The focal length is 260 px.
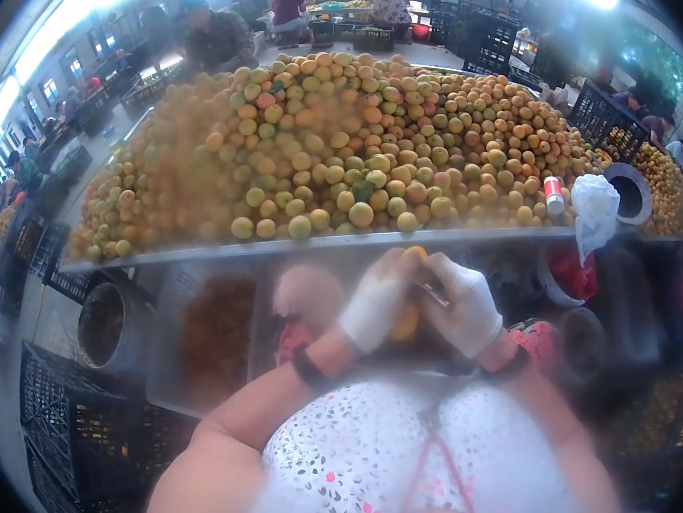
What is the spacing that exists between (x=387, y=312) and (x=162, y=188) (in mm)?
688

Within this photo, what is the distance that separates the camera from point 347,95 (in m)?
0.666

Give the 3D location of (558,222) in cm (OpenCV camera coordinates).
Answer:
(59.7, -9.6, 53.4)

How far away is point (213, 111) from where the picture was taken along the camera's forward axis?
0.578 metres

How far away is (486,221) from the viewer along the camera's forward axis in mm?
575

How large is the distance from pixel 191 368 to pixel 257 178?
69.2cm

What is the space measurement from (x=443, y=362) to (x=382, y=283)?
135 millimetres

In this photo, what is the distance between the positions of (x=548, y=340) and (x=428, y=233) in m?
0.338

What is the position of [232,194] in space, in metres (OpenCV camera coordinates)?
(-0.262, -0.148, 0.580)

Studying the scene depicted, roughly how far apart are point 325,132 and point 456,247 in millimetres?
522

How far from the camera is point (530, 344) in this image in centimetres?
37.3

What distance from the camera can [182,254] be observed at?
581 millimetres

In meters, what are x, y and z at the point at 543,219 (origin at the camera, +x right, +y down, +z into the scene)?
(0.536, -0.101, 0.542)

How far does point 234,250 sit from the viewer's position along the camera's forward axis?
1.898ft

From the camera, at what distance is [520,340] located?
15.47 inches

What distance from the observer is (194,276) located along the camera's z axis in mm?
862

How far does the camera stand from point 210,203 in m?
0.584
